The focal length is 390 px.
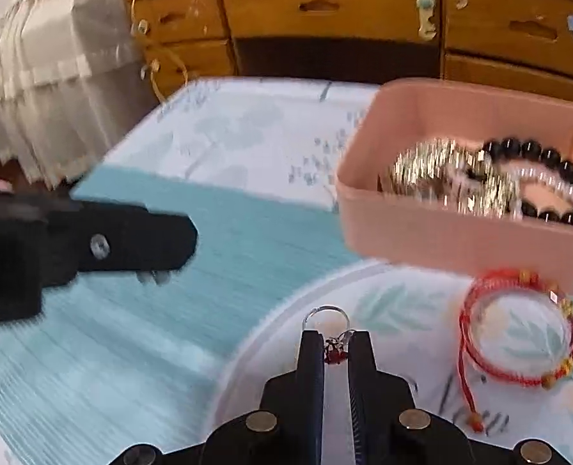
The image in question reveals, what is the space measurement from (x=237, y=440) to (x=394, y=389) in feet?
0.126

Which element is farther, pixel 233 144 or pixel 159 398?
pixel 233 144

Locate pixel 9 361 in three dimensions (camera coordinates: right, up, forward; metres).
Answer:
(-0.211, -0.092, 0.229)

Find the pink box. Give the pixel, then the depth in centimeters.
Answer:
[443,252], 20.6 centimeters

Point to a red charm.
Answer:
[328,322]

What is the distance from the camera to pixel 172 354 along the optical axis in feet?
0.706

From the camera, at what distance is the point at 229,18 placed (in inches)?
39.98

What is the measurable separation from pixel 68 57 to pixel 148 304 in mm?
1579

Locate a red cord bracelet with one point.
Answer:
(520, 335)

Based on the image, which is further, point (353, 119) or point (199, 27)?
point (199, 27)

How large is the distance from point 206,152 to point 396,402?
31.8 centimetres

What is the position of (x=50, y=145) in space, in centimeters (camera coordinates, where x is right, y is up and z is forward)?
(-129.9, 48.0, 182.8)

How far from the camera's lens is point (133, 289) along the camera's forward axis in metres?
0.254

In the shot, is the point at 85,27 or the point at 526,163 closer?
the point at 526,163

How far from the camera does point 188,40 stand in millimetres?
1150

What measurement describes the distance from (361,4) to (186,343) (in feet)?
2.842

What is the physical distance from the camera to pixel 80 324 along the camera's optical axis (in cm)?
24.1

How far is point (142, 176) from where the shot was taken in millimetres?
353

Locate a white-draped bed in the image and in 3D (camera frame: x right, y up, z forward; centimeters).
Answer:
(59, 22), at (-93.6, 84.4, 122.4)

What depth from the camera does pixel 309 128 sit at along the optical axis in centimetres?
35.9

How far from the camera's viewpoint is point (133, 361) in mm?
215
